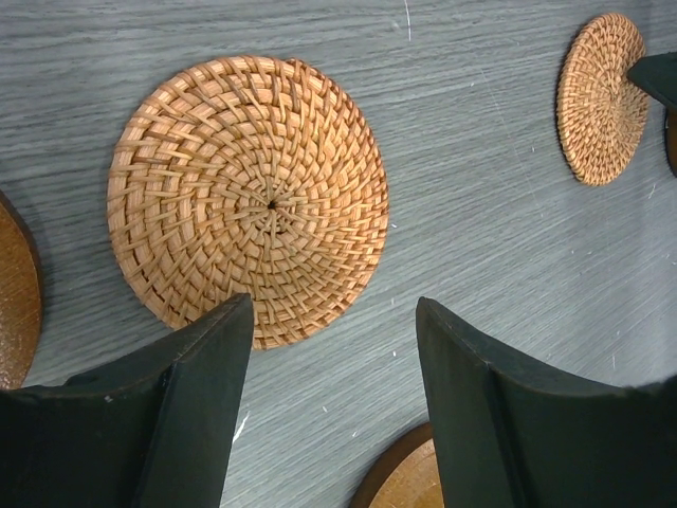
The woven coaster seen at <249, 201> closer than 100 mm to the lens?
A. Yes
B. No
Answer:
B
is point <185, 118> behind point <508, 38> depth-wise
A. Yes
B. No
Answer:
B
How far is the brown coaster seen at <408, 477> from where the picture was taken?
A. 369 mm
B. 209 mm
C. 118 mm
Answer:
B
